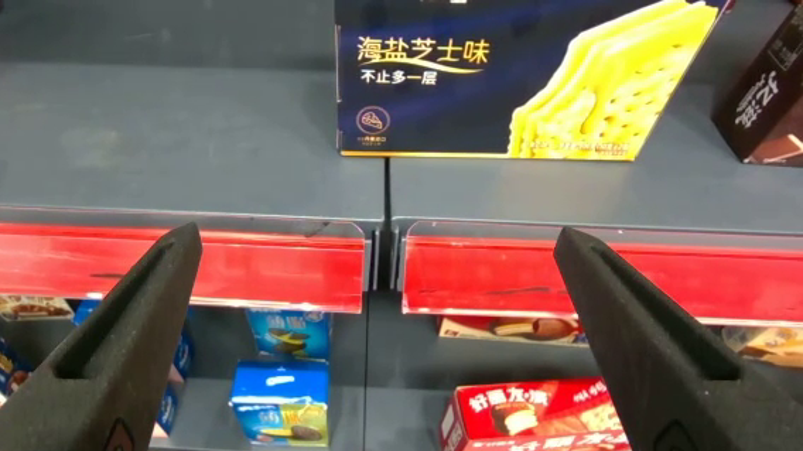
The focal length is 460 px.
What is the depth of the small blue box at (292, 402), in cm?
45.5
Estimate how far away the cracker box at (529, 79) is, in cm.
22.0
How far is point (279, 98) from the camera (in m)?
0.295
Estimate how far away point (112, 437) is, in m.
0.075
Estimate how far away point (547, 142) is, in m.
0.248
